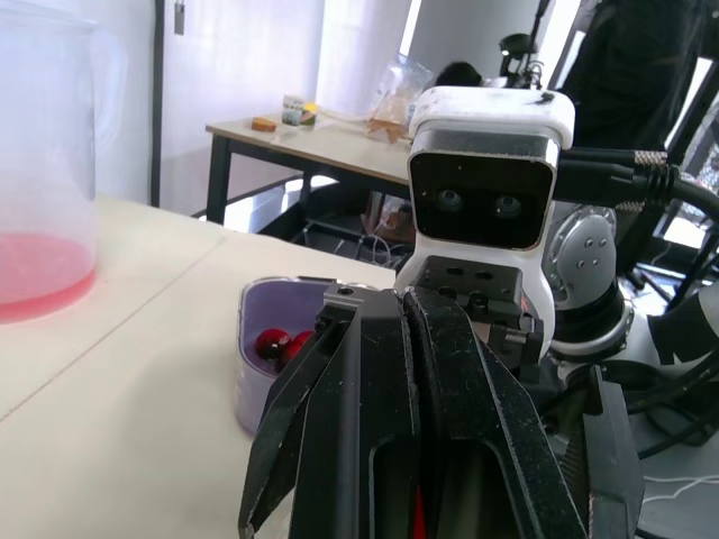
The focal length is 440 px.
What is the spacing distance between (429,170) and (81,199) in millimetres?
446

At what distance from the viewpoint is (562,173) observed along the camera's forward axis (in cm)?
13.3

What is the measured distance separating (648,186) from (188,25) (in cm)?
128.0

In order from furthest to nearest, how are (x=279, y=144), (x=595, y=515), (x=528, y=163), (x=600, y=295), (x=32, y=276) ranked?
(x=279, y=144)
(x=32, y=276)
(x=600, y=295)
(x=528, y=163)
(x=595, y=515)

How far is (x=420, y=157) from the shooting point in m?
0.119

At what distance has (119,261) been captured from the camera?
526mm

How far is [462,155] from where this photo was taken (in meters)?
0.115

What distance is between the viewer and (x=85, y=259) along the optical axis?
0.461 meters

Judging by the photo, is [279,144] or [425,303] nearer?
[425,303]

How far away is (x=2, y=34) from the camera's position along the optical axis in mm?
334

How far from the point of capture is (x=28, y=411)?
31.4cm

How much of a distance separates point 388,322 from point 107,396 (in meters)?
0.347

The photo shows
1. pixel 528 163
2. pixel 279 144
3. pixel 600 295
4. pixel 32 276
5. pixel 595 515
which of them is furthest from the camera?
pixel 279 144

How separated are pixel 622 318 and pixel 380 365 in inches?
10.25

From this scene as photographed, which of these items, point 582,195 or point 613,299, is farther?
point 613,299

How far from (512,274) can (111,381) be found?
1.127 ft

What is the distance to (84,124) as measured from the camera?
0.421 metres

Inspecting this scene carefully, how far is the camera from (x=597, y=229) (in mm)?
229

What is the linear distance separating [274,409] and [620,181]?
11.5cm

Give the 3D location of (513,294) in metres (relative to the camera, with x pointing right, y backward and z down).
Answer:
(0.045, -0.134, 0.007)

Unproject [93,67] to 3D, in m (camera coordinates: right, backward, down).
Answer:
(-0.262, -0.423, -0.198)

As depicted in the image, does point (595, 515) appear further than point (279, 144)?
No

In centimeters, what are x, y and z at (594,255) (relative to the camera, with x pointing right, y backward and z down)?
(12.6, -24.0, -0.9)
